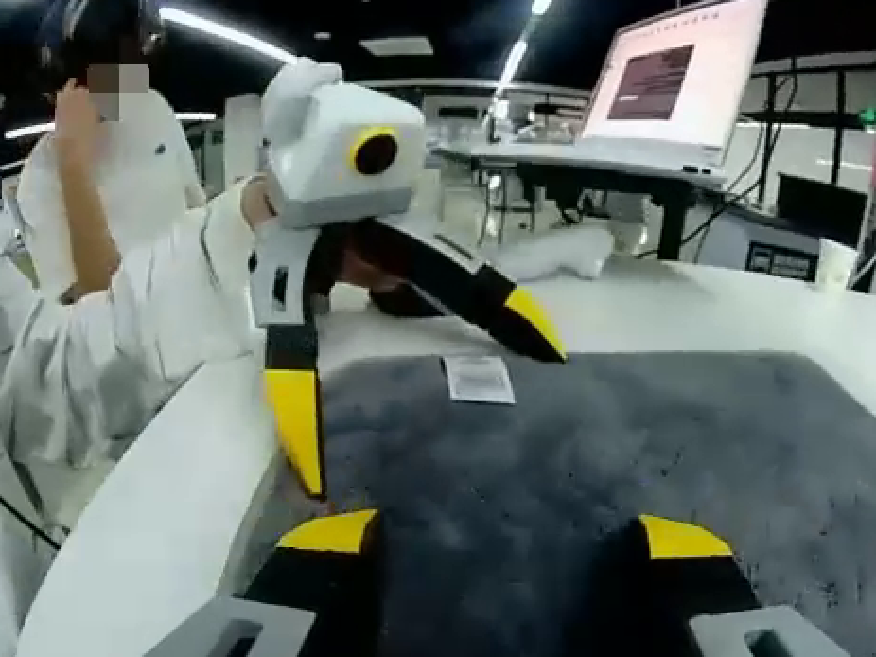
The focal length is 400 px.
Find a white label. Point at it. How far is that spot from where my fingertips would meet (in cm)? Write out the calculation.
Where the fingertips would meet: at (526, 500), depth: about 12.8 cm
White label: at (477, 377), depth: about 20.4 cm
Forward = object depth - fingertip depth = 20.4 - 12.8 = 7.6 cm
Right of the fingertips: about -1.9 cm
Down from the fingertips: about -3.5 cm
Total distance = sqrt(forward^2 + right^2 + down^2) = sqrt(7.6^2 + (-1.9)^2 + (-3.5)^2) = 8.6 cm
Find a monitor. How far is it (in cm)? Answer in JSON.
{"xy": [674, 72], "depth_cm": 38.2}
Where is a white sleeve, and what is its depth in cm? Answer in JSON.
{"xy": [161, 328], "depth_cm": 18.9}
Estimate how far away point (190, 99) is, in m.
4.205
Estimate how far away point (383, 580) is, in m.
0.098
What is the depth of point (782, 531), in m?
0.112
